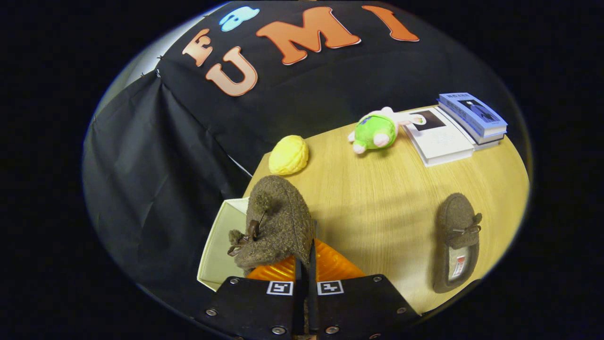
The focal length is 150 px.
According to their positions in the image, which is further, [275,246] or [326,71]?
[326,71]

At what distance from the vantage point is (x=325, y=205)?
1.335ft

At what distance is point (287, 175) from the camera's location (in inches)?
23.62

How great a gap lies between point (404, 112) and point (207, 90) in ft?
3.460

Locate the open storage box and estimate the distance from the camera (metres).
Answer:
[222,245], 0.302 metres

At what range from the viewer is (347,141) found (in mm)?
567

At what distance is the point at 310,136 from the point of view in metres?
0.794

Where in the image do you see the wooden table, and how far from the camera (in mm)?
(391, 189), 332 mm

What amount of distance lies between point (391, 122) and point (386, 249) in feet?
1.137

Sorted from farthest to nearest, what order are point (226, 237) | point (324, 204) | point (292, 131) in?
1. point (292, 131)
2. point (324, 204)
3. point (226, 237)

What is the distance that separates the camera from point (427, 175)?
0.960 ft

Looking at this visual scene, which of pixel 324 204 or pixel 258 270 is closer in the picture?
pixel 258 270

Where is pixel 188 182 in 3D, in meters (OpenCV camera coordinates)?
(-0.700, 0.040, 0.727)

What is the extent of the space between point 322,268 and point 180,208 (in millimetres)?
924

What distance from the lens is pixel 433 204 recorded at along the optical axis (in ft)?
0.792

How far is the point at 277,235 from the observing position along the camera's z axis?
0.375ft

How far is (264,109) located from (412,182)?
2.481ft

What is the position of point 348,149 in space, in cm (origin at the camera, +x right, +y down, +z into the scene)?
(15.0, -10.8, 52.8)

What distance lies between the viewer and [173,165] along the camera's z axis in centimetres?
66.2
